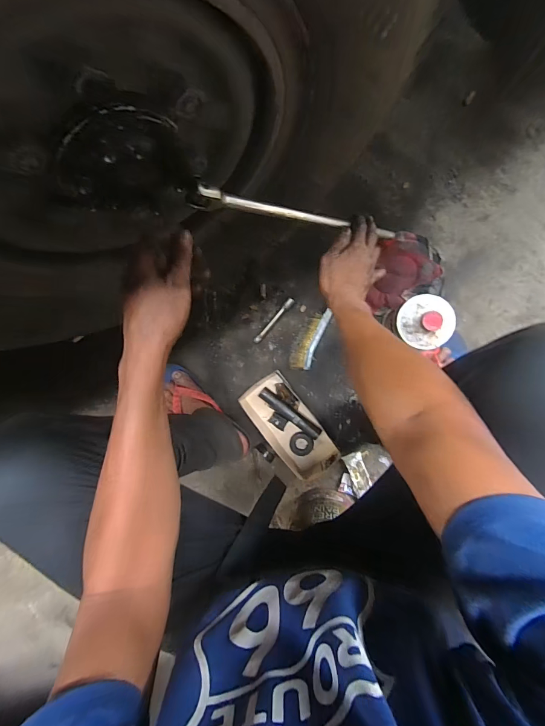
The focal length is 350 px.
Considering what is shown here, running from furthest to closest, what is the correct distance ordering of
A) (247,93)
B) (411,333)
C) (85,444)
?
(411,333)
(85,444)
(247,93)

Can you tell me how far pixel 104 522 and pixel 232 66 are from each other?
43.9 cm

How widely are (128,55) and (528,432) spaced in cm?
46.0

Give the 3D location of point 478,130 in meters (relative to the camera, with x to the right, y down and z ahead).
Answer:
(0.405, -0.458, 0.681)

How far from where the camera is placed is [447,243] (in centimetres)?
69.9

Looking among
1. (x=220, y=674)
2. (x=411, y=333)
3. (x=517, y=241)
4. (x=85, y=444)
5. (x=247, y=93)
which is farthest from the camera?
(x=517, y=241)

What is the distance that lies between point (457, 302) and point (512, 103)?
15.21 inches

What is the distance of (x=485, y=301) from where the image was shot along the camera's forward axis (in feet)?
2.294

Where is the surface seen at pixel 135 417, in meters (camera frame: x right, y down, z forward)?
(-0.129, 0.051, 0.325)

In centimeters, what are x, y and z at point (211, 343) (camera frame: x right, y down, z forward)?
(-13.9, -4.4, 78.4)

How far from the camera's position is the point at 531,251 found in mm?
676

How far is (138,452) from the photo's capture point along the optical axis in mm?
327

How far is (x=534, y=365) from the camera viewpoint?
283 mm

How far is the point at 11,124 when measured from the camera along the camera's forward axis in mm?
278

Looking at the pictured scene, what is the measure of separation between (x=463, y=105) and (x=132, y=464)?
0.856 m

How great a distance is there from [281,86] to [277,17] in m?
0.078

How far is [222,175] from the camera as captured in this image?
46.8 centimetres

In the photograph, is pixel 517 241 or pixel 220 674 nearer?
pixel 220 674

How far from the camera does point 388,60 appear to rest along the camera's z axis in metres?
0.334

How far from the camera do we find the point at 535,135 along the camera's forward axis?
66.6 centimetres

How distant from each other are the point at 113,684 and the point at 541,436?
37.2cm

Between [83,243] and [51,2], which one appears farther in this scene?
[83,243]

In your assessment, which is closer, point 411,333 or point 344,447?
point 411,333
